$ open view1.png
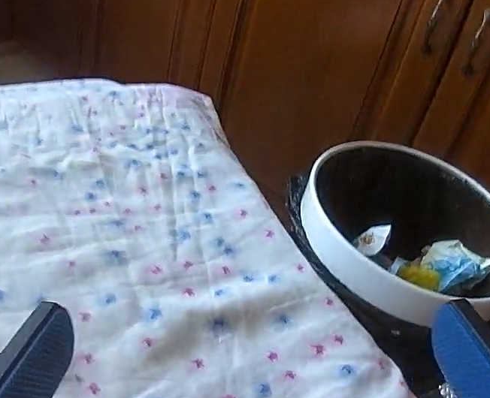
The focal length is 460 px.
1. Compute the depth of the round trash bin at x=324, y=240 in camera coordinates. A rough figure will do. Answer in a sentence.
Its depth is about 334 mm.
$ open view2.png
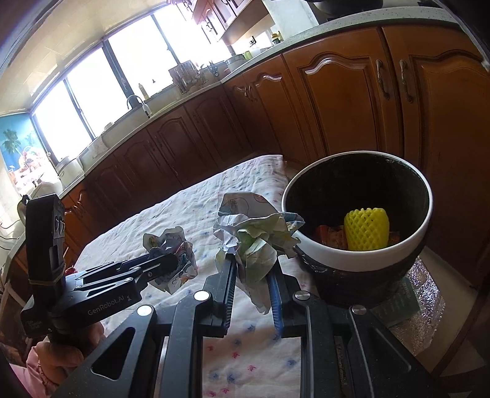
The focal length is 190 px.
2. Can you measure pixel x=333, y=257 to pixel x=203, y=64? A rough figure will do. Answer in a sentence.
That's roughly 1980 mm.
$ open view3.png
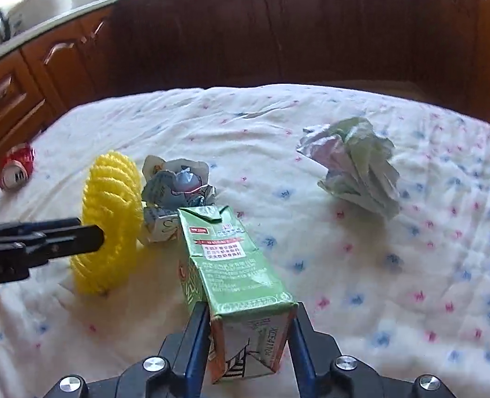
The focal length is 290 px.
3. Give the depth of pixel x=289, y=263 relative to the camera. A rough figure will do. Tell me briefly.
Looks like 180 mm.
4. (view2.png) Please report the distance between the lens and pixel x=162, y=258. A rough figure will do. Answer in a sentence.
Pixel x=162, y=258 sits about 169 mm away.
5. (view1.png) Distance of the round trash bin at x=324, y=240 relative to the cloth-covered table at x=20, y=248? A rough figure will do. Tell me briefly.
Roughly 217 mm in a straight line.
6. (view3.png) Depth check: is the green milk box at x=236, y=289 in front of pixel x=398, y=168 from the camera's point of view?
yes
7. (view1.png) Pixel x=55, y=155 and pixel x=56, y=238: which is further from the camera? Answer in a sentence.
Pixel x=55, y=155 is further away.
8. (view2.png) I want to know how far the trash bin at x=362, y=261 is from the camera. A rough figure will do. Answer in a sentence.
It's about 139 mm away.
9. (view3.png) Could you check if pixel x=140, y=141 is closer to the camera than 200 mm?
no
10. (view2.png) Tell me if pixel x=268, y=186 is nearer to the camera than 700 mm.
yes
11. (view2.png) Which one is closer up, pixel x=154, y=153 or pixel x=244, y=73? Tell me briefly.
pixel x=244, y=73
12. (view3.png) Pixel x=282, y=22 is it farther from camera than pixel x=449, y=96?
yes
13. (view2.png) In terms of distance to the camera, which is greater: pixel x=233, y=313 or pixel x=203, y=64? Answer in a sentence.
Pixel x=203, y=64 is deeper.
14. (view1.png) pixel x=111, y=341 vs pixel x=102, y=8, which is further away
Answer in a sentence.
Pixel x=102, y=8 is farther.
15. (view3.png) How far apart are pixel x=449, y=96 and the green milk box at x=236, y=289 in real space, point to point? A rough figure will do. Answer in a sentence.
They're about 1225 mm apart.
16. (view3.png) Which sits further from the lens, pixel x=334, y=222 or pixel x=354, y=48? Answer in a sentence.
Pixel x=354, y=48 is the more distant one.
